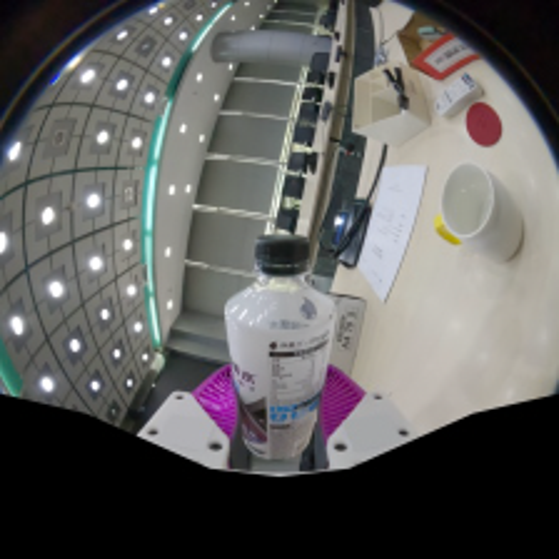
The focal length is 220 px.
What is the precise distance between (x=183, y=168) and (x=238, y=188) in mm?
1482

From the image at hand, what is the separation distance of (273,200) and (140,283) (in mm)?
3357

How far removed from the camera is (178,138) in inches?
115.99

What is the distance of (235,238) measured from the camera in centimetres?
501.6

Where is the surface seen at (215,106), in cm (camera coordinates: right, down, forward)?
(-158.5, -419.7, 385.1)

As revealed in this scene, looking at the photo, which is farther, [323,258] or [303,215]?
[303,215]

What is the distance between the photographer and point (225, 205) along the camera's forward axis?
485.5cm

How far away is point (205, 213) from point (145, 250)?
208.0 centimetres

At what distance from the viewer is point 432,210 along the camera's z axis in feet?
0.94

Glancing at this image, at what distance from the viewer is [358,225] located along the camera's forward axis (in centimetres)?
57.7

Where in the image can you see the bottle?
(278, 345)

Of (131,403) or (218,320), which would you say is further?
(218,320)

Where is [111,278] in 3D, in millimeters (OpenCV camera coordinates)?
(-2246, 0, 2224)

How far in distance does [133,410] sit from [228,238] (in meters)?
4.33

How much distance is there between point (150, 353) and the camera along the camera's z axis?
367.7cm

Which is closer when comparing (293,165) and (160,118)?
(160,118)

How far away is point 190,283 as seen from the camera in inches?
205.78

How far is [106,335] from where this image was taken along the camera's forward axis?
7.046 ft
